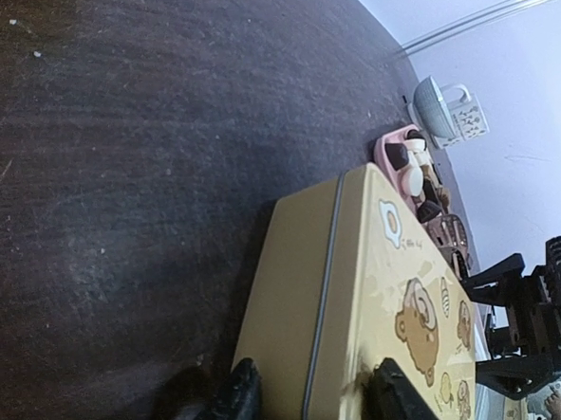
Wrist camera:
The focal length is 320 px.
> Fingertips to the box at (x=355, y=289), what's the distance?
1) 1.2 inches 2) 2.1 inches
1)
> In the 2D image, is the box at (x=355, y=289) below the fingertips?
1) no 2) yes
1)
